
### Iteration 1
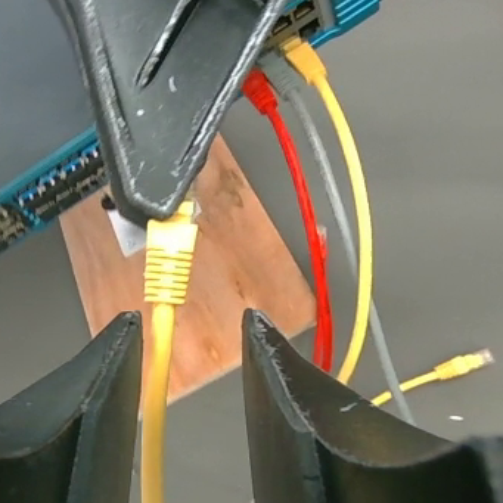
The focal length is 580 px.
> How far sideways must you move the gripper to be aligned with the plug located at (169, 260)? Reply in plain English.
To line the gripper up with the plug located at (169, 260), it needs to move 6 mm left.
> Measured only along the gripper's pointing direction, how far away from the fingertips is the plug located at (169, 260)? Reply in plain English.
The remaining forward travel before the fingers are even with the plug located at (169, 260) is 16 mm.

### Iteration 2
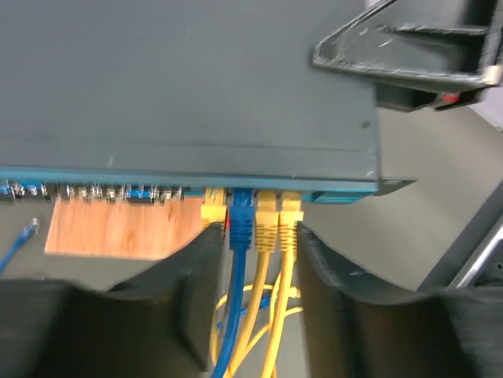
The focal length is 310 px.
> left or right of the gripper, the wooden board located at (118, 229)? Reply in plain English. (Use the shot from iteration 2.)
With respect to the fingers, the wooden board located at (118, 229) is located on the left.
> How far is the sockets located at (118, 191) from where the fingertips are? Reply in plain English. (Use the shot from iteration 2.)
The gap between the jaw tips and the sockets located at (118, 191) is about 73 mm.
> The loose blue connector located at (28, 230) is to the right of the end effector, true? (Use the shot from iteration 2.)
No.
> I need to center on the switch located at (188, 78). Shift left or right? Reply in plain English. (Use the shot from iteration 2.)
Compared with the jaws, the switch located at (188, 78) is off to the left.
